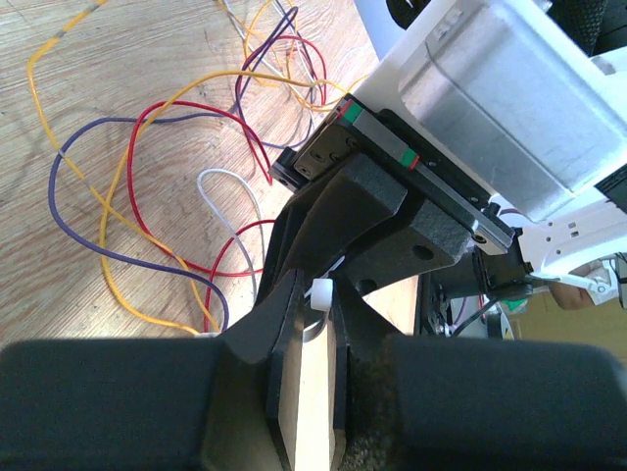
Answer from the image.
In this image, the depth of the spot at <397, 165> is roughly 12.1 cm.
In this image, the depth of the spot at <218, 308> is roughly 20.8 cm.
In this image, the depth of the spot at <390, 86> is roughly 11.4 cm.
